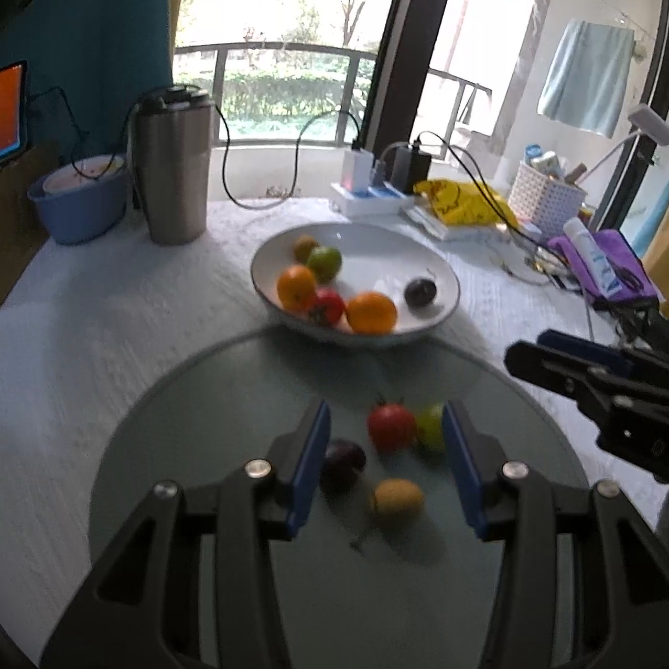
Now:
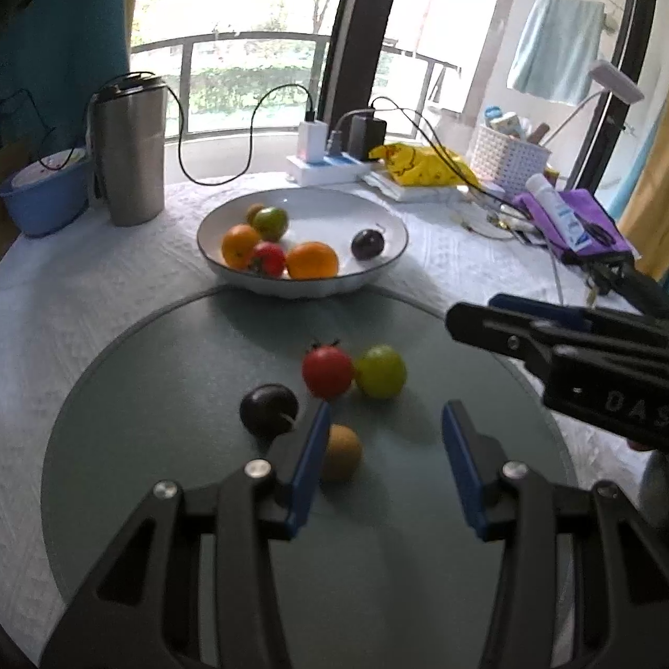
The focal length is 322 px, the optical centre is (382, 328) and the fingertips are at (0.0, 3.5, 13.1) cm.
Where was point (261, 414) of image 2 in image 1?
[333, 469]
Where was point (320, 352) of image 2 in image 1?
[385, 410]
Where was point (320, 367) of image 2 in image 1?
[386, 425]
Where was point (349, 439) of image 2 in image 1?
[412, 491]
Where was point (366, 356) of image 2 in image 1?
[429, 414]
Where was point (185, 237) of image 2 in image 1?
[231, 265]
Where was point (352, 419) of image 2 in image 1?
[414, 473]
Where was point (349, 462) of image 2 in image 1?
[411, 512]
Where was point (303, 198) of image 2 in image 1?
[354, 236]
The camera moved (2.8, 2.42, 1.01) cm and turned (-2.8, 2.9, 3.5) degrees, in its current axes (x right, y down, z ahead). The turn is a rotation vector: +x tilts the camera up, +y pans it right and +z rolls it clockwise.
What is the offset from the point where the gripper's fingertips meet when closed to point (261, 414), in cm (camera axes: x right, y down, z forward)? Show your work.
Match in image 1: (333, 469)
Lens distortion: too large to triangulate
Depth by eye ≈ 13.4 cm
Right of the camera ≈ -5.4 cm
Down from the camera ≈ 3.9 cm
From the fingertips = (right, down, depth) − fingertips = (-5.4, 3.9, 13.4) − (0.0, 3.5, 13.1) = (-5.4, 0.4, 0.3) cm
Between the fingers? no
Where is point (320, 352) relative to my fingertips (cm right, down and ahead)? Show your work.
Match in image 1: (385, 410)
Lens distortion: small
Corrected for the turn = (385, 410) rotated by (2.8, -2.9, -3.5) degrees = (373, 394)
Parallax in x = 373 − 320 = 53 px
Pixels from centre = 373 − 382 = -9 px
Depth = (focal length × move right − pixels from centre × move ahead) / parallax = (322 × 2.8 − (-9) × 1.01) / 53 = (901.6 − (-9.09)) / 53 = 910.69 / 53 = 17.2 cm
Right of the camera = (x − centre x) × depth / focal length = (320 − 382) × 17.2 / 322 = -3.3 cm
Down from the camera = (y − centre y) × depth / focal length = (352 − 328) × 17.2 / 322 = 1.3 cm
From the fingertips = (right, down, depth) − fingertips = (-3.3, 1.3, 17.2) − (0.0, 3.5, 13.1) = (-3.3, -2.2, 4.1) cm
Between the fingers? no
